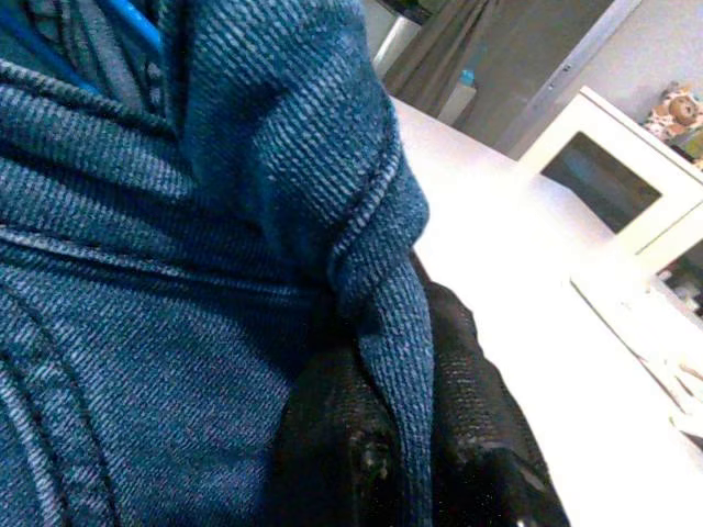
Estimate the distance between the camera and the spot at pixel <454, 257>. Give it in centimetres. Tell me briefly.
37.9 cm, roughly.
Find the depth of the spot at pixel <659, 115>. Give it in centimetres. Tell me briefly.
118.4 cm.
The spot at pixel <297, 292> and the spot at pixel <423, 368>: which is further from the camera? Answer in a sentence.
That's the spot at pixel <297, 292>.
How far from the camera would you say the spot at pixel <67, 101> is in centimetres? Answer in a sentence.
The spot at pixel <67, 101> sits about 6.4 cm away.
